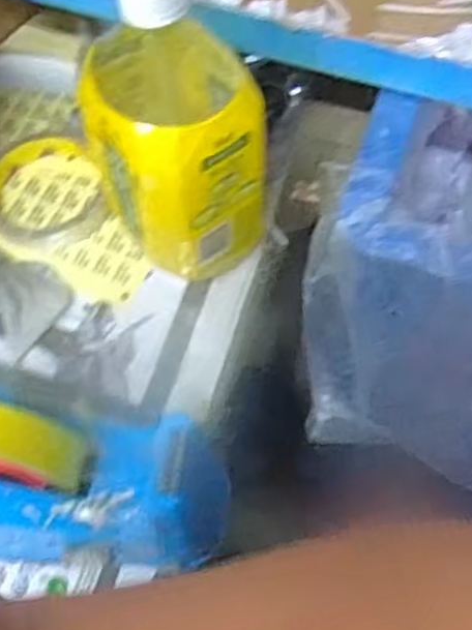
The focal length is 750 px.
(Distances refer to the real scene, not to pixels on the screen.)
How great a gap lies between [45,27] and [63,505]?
386 mm

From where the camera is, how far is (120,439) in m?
0.377

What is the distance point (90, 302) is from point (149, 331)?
44 mm

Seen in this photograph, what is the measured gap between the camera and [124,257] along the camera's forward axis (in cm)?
50.0

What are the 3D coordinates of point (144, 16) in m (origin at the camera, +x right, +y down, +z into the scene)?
(-0.042, -0.138, 0.342)

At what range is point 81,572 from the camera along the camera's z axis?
415mm

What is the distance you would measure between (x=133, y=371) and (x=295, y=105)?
0.711 ft

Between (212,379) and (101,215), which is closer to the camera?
(212,379)

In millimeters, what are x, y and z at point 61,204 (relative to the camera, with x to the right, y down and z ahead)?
(-122, -78, 525)

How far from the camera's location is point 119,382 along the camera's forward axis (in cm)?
46.0

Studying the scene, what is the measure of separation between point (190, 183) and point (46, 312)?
5.92 inches

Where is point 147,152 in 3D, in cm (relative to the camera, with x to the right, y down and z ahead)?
(-4.5, -8.3, 38.2)

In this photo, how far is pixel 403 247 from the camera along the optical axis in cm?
38.4

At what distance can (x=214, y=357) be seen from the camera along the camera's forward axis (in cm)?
46.3

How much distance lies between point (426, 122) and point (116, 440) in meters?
0.377

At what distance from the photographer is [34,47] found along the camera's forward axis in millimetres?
578

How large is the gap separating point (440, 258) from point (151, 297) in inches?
7.55

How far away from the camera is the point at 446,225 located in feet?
2.285

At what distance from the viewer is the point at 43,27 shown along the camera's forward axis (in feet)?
1.887
